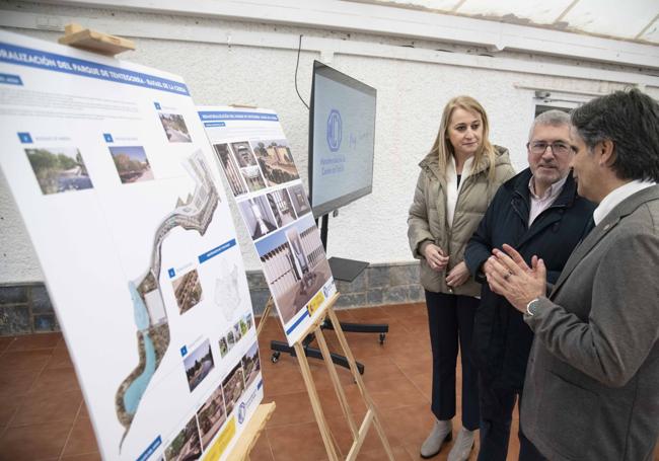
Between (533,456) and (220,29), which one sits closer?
(533,456)

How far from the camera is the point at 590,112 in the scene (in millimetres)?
985

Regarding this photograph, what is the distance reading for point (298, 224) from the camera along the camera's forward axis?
1.56 metres

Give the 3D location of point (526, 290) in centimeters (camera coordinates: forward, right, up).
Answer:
(113, 55, -17)

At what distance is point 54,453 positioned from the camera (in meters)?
1.90

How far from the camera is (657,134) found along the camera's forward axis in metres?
0.92

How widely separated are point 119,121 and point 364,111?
2.31 metres

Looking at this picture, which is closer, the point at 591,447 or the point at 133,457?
the point at 133,457

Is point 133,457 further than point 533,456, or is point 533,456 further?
point 533,456

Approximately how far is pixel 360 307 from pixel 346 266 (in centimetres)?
90

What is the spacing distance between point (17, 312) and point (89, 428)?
53.6 inches

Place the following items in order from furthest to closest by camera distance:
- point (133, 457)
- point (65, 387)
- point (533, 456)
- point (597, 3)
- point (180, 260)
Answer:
point (597, 3) > point (65, 387) > point (533, 456) > point (180, 260) > point (133, 457)

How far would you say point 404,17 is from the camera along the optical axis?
128 inches

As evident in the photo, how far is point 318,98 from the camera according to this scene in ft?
7.04

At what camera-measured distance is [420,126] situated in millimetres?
3633

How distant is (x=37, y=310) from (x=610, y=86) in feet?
18.4

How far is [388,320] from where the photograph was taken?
11.4 ft

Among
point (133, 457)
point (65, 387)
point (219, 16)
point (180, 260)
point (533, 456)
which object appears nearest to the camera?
point (133, 457)

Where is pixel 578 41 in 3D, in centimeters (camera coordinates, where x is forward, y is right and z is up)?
(385, 236, 180)

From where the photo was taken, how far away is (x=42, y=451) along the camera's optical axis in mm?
1914

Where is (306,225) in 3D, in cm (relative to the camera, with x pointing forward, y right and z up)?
(164, -9, 2)

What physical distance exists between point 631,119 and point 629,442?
0.77 m

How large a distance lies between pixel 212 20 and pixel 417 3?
1624 millimetres
